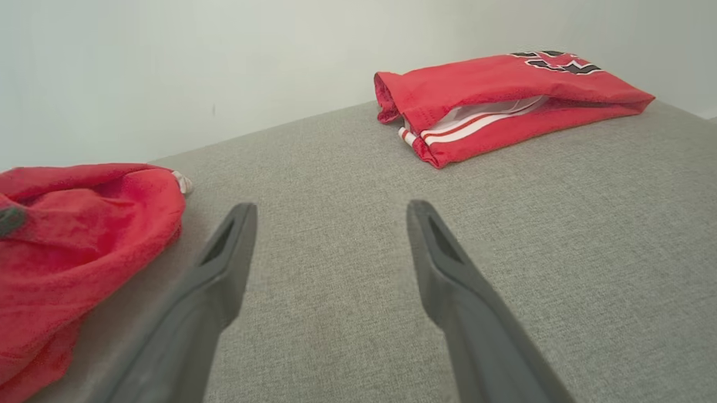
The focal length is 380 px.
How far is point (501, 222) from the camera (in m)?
0.236
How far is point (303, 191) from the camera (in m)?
0.305
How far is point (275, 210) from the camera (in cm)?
29.0
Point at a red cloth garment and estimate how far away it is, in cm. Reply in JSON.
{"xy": [483, 103], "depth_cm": 30.7}
